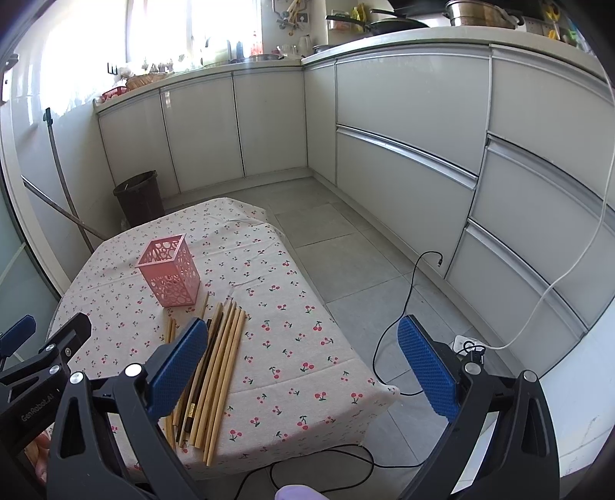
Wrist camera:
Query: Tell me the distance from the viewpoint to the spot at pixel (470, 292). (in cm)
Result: The spot at pixel (470, 292) sits about 52.7 cm away.
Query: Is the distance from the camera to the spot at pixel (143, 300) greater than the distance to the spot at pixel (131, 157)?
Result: No
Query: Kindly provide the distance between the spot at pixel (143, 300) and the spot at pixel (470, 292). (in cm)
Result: roughly 78.4 cm
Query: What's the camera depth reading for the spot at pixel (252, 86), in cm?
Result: The spot at pixel (252, 86) sits about 103.6 cm away.
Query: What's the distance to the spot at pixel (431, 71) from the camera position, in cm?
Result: About 40.5 cm.
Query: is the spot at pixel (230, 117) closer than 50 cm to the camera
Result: No
